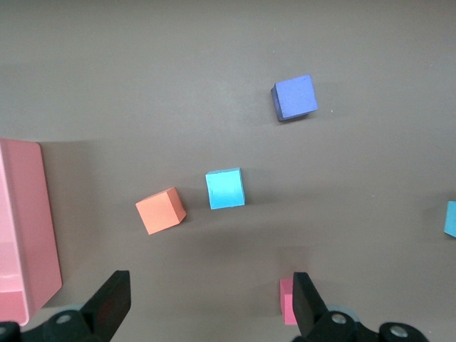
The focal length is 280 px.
Q: in the tool frame, how should the end effector translate to align with the grainy sky-blue foam cube at x=225, y=189? Spell it out.
Answer:
zero centimetres right; one centimetre up
For alignment with the orange cube at x=162, y=211, is a rightward move of the end effector required? Write 1 for yes and 0 for no.
Answer:
0
what depth is the orange cube at x=162, y=211 at
Spell it out.
Answer:
forty-seven centimetres
